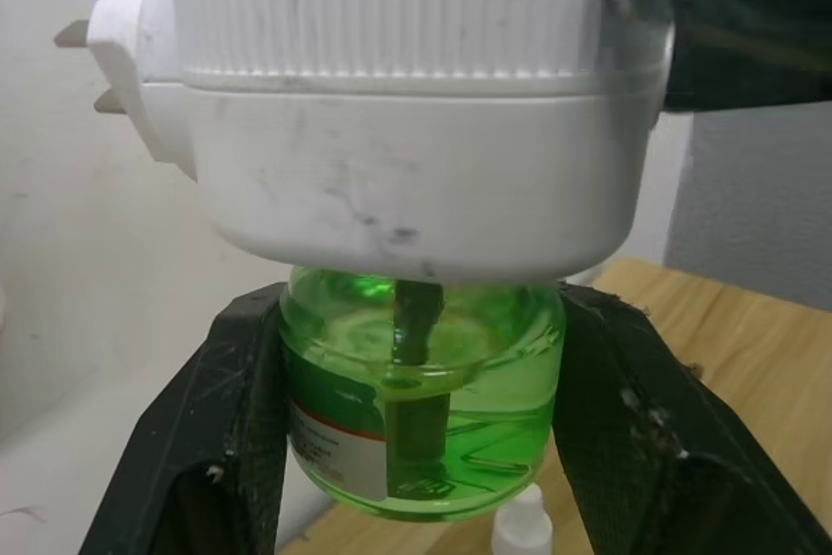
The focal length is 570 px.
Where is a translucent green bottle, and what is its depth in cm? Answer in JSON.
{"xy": [423, 385], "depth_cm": 6.8}
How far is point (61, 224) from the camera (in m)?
0.16
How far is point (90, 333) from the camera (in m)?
0.18
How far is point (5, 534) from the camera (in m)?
0.18
